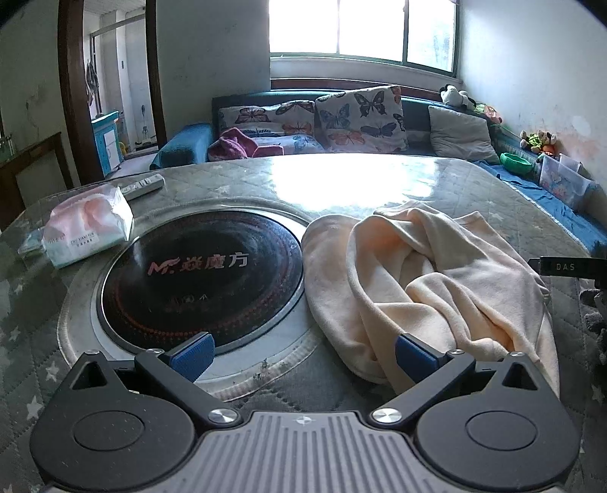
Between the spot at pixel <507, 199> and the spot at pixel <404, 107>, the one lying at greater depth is the spot at pixel <404, 107>.
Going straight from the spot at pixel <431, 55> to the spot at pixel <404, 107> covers 1.2 m.
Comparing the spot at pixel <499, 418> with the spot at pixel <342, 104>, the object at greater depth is the spot at pixel <342, 104>.
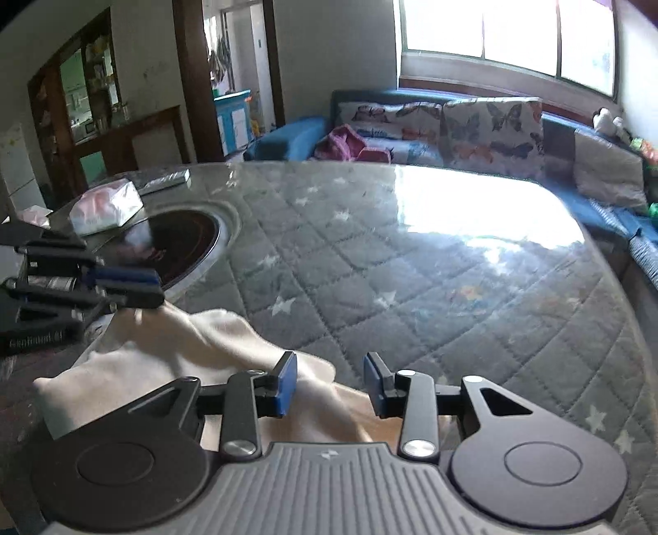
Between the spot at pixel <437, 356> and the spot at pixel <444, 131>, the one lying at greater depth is the spot at pixel <444, 131>.
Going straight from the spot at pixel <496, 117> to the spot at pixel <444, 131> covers 0.3 m.
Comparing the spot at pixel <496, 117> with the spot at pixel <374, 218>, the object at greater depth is the spot at pixel <496, 117>.
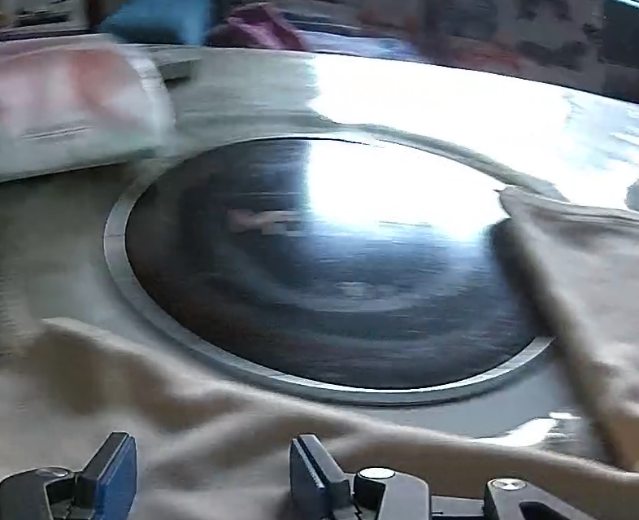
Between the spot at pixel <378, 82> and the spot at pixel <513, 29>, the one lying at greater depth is the spot at pixel <513, 29>.
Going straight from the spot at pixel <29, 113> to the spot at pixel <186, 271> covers 0.1 m.
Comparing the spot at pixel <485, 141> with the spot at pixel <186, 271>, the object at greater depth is the spot at pixel <485, 141>.
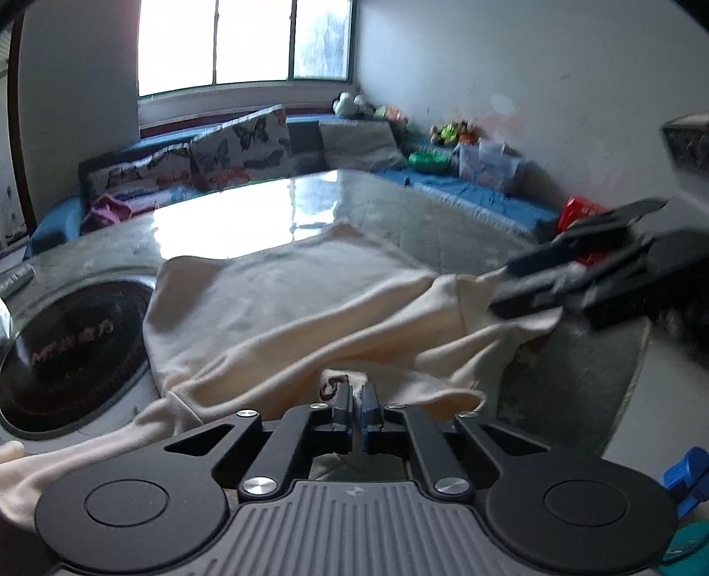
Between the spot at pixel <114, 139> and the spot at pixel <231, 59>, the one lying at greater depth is the spot at pixel <231, 59>.
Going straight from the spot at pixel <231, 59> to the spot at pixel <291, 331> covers 2.9 m.
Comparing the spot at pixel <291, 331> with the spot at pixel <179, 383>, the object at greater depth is the spot at pixel <291, 331>.
